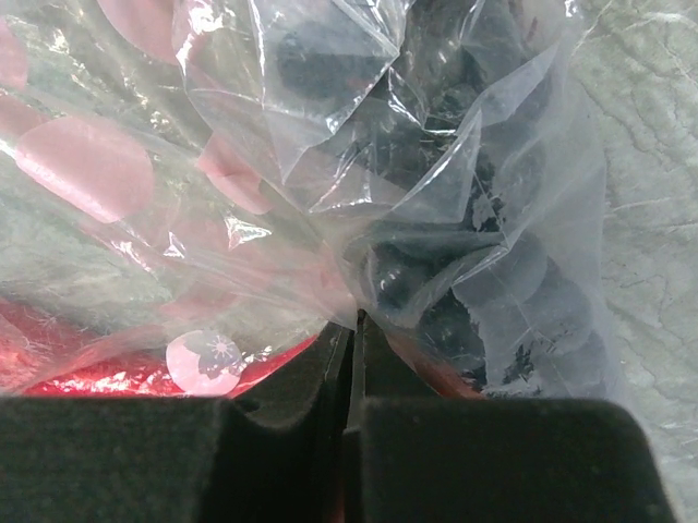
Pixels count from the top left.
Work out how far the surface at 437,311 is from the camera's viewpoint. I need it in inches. 5 in.
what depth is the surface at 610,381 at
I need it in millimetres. The depth is 155 mm.
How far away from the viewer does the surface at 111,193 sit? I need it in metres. I'd say 0.17 m.
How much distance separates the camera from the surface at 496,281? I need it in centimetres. Roughly 13 cm.
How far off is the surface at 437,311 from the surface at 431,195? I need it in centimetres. I'd say 3 cm.
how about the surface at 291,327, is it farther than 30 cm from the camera no
